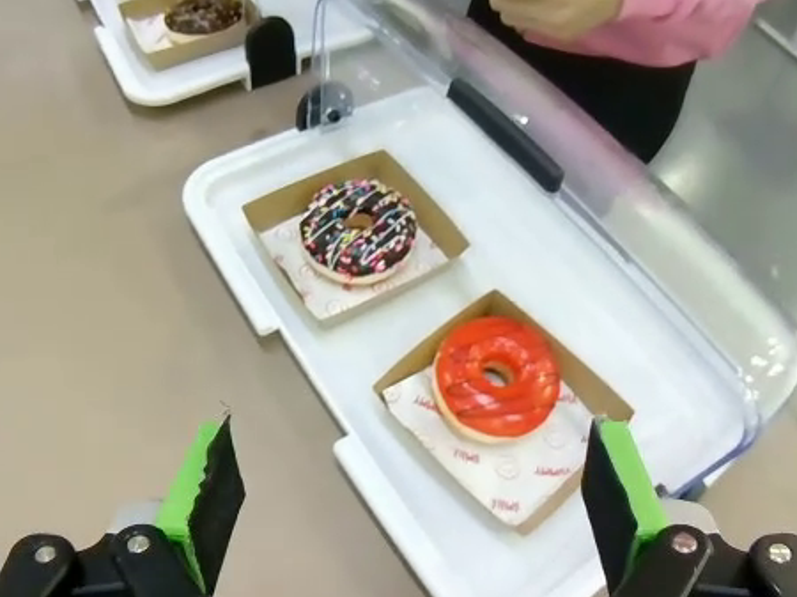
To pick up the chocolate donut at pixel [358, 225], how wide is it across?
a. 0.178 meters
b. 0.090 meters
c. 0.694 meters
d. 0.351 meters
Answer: b
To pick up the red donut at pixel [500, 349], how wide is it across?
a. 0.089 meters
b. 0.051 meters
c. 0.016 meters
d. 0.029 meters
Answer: a
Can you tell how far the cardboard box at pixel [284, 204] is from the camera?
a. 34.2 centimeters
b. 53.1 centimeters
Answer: b
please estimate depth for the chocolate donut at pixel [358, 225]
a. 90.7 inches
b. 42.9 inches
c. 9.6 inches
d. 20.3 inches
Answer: d
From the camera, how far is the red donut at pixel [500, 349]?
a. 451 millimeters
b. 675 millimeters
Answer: a
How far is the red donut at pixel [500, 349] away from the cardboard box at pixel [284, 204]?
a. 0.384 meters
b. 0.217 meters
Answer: b
